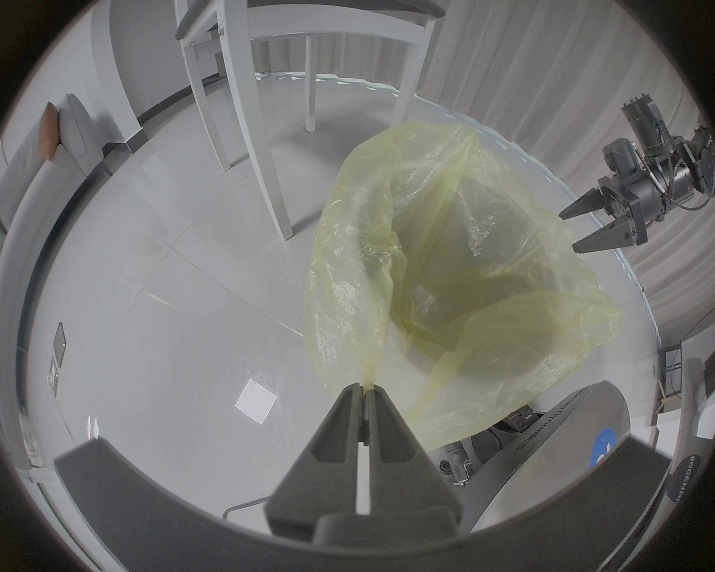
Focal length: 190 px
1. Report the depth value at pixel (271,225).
40.9 centimeters
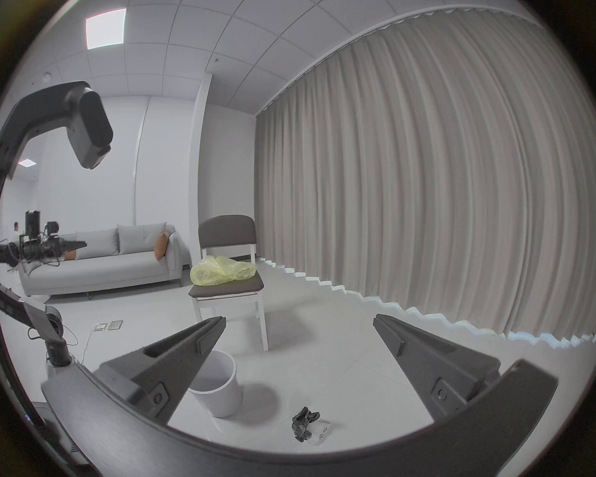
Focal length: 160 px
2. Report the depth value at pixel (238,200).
282.0 centimeters
